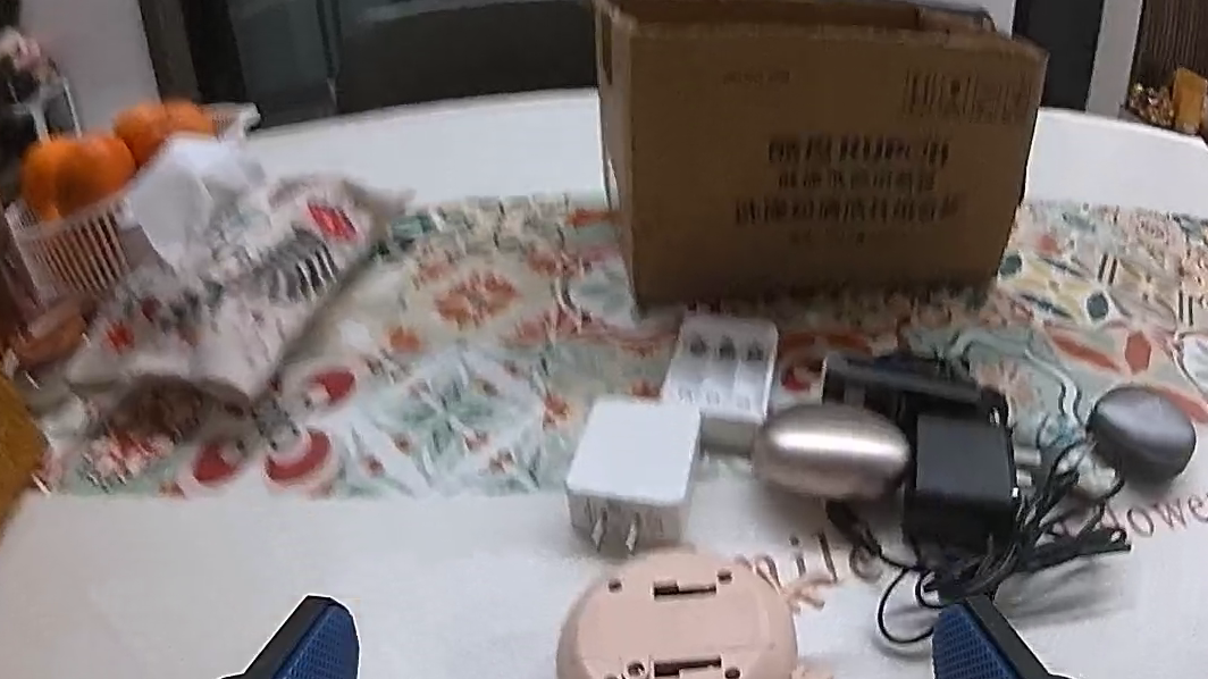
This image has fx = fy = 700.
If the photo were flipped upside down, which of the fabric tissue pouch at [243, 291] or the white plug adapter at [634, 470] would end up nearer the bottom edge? The fabric tissue pouch.
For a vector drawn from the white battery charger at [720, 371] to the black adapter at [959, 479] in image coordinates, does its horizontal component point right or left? Right.
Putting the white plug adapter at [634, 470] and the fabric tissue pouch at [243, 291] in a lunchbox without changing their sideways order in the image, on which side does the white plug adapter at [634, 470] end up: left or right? Right.
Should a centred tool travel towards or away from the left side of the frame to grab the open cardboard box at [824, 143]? Away from.
